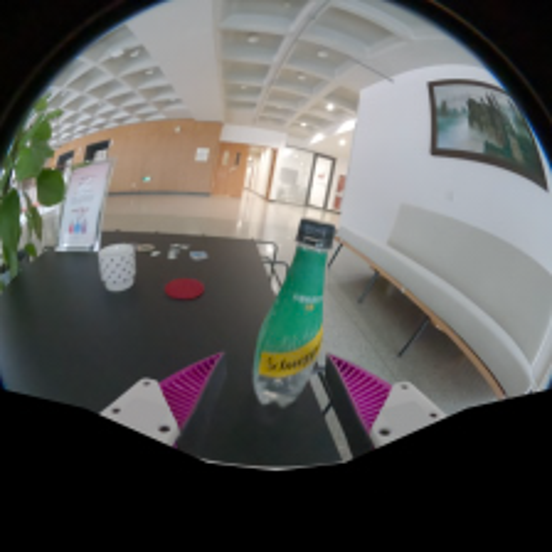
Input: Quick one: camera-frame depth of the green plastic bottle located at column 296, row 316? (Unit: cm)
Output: 18.3 centimeters
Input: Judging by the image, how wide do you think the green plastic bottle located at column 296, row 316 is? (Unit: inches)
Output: 1.8 inches
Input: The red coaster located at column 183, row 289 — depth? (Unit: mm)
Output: 443 millimeters
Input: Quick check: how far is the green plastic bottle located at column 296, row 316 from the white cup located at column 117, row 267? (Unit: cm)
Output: 38.4 centimeters
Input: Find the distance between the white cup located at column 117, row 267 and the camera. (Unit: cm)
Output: 35.0 centimeters
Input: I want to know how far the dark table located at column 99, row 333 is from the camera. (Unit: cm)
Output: 25.2 centimeters
